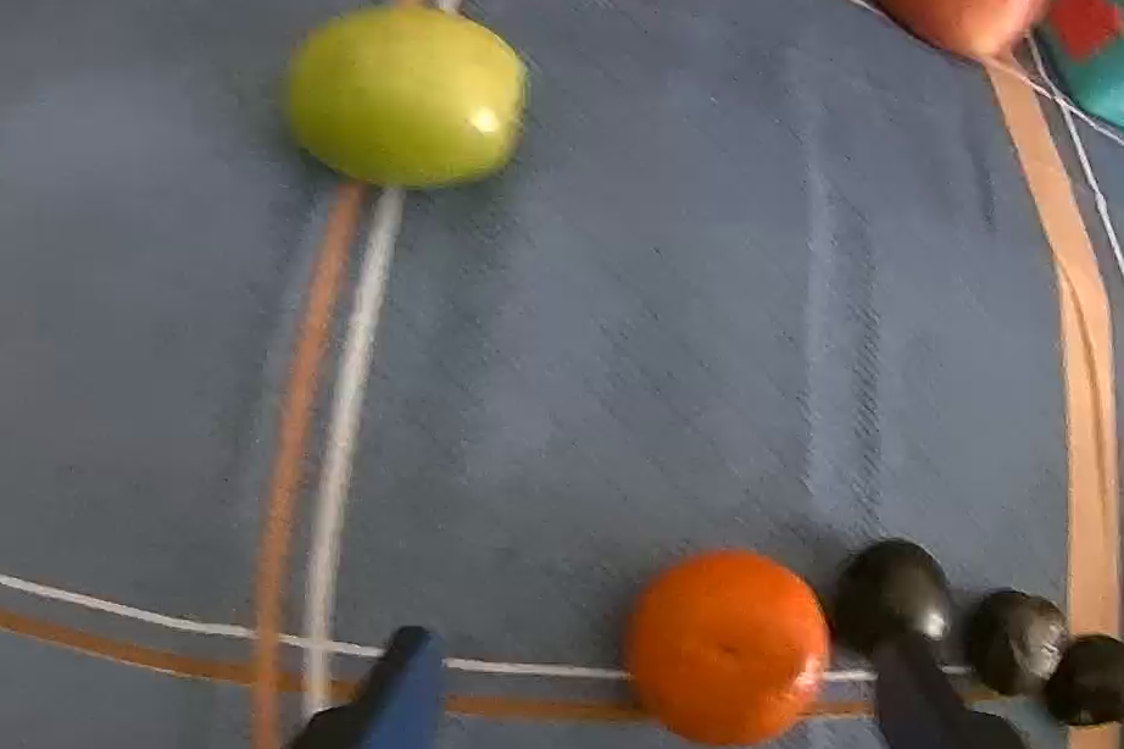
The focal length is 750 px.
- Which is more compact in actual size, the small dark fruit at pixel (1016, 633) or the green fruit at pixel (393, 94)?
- The small dark fruit.
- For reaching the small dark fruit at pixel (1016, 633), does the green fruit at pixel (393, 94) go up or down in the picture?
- Down.
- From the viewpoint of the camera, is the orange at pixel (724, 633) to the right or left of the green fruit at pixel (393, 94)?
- Right.
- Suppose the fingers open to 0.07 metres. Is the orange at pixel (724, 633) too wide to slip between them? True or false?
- False.
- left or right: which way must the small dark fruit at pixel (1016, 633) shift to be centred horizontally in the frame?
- Left.
